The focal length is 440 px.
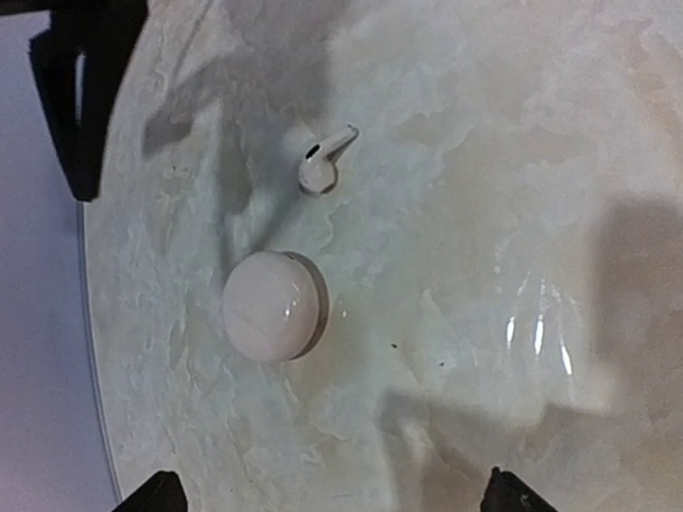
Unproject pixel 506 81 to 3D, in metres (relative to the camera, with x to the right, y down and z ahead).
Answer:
(0.065, -0.069, 0.158)

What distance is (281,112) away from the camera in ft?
0.71

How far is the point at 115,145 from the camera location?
0.31 m

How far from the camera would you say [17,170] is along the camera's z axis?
32.5 centimetres

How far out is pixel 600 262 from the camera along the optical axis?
0.14 m

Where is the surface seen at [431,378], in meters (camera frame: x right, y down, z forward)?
(0.035, 0.047, 0.163)

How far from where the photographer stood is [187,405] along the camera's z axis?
0.771 feet

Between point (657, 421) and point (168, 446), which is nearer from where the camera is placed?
point (657, 421)

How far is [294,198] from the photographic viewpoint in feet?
0.68

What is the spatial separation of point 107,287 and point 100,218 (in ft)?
0.19

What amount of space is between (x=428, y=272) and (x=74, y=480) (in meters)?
0.32

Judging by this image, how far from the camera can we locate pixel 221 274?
229mm

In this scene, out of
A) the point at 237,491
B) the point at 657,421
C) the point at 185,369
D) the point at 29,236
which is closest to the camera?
the point at 657,421

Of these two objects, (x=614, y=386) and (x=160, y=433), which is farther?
(x=160, y=433)

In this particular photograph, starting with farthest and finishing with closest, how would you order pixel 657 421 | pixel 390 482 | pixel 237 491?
pixel 237 491, pixel 390 482, pixel 657 421

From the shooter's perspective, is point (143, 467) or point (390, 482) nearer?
point (390, 482)

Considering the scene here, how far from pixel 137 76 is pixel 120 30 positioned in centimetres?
20.9

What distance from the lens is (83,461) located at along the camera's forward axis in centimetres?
29.5

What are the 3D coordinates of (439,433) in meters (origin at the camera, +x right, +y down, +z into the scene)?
(0.038, 0.068, 0.159)

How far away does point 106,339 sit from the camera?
0.958ft

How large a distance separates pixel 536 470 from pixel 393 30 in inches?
7.65

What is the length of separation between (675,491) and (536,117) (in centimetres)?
14.5

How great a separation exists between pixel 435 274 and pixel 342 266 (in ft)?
0.14
